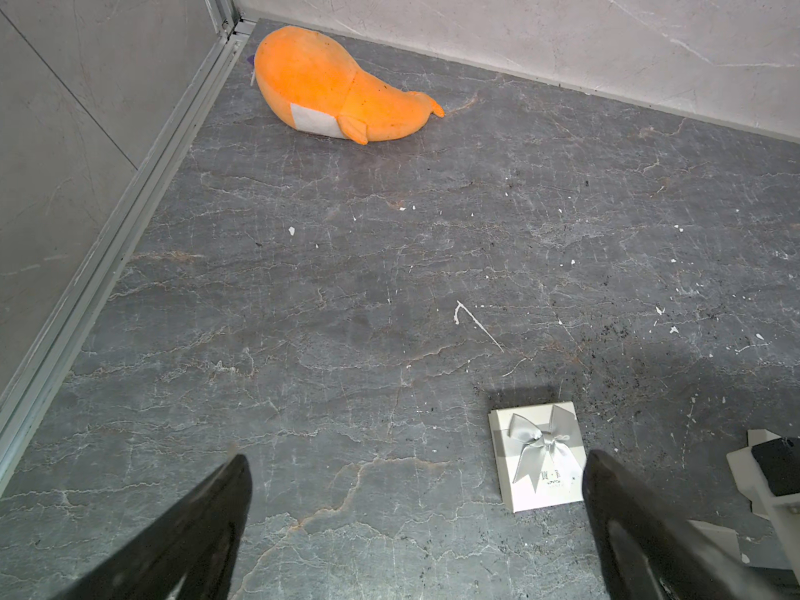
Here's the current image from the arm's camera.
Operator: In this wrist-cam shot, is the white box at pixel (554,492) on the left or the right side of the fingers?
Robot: Right
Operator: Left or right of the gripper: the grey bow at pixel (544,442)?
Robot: Right
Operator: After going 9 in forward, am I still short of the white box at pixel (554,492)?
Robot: No
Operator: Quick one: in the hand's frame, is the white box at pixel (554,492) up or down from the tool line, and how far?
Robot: 7.1 in down
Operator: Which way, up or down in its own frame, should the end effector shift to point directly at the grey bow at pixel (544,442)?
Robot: Down
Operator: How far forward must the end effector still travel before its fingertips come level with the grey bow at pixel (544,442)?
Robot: 5.5 in
